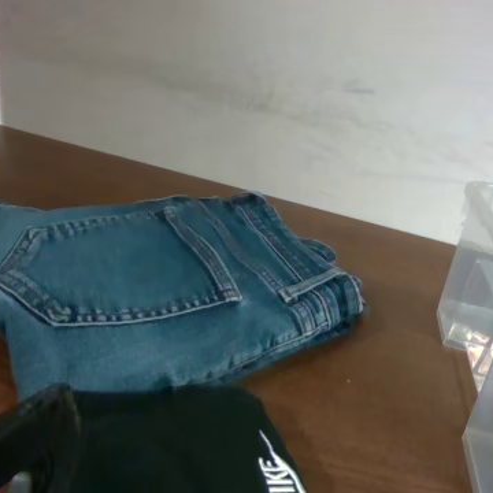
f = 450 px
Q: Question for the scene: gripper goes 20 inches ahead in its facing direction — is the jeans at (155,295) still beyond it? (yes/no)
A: No
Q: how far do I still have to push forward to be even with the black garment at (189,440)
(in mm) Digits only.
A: 89
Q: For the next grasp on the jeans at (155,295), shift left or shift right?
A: left
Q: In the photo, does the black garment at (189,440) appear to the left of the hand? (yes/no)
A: Yes
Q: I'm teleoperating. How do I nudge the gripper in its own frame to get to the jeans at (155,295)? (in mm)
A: 100 to the left, 95 down, 194 forward
